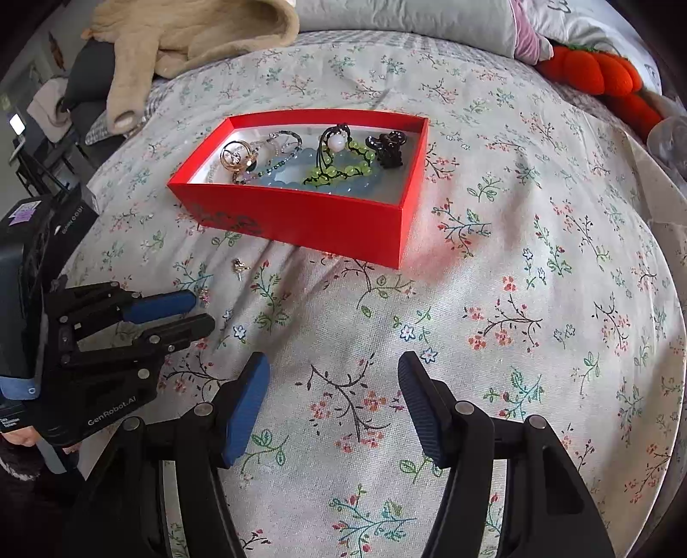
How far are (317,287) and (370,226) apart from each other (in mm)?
52

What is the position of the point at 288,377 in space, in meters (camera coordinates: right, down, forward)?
(-0.026, 0.049, 0.139)

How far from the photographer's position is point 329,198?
0.124 meters

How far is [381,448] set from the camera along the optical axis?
0.116 m

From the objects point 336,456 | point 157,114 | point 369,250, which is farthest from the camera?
point 157,114

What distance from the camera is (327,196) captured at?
4.88 inches

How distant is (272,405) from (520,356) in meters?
0.147

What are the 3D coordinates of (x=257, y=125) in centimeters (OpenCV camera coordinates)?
(-7.1, -14.8, 19.8)

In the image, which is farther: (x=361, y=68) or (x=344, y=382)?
(x=361, y=68)

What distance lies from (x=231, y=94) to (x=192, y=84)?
167mm

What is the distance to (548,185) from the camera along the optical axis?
176 mm

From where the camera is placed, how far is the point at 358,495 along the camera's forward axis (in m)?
0.104

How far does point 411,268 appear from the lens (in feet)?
0.530

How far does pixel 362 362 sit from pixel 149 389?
117 millimetres

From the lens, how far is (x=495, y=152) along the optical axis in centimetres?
20.1

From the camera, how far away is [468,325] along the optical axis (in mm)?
141

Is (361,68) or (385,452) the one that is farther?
(361,68)

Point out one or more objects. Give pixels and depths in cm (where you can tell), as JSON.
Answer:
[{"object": "orange plush toy", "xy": [601, 74]}, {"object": "earring", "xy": [241, 266], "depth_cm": 18.6}, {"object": "beige plush blanket", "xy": [193, 38]}]
